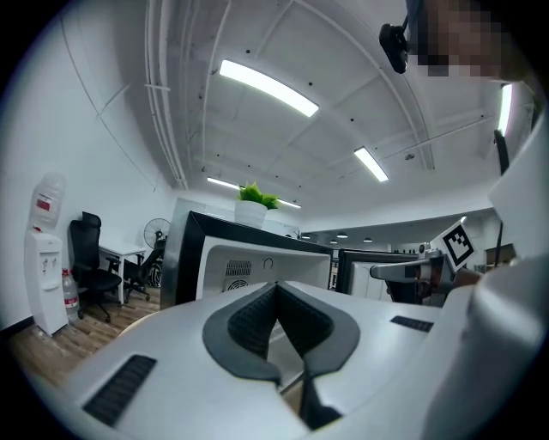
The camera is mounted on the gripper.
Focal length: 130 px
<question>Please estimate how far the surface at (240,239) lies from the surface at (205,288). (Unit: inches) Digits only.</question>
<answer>10.1</answer>
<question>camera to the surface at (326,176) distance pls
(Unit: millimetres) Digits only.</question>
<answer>4106</answer>
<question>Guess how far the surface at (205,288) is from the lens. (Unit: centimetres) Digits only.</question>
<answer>30.0</answer>
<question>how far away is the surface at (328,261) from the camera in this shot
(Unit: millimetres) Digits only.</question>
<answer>383</answer>
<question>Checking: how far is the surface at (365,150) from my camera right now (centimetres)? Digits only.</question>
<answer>174.3</answer>
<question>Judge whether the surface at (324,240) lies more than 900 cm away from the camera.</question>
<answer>Nope.</answer>
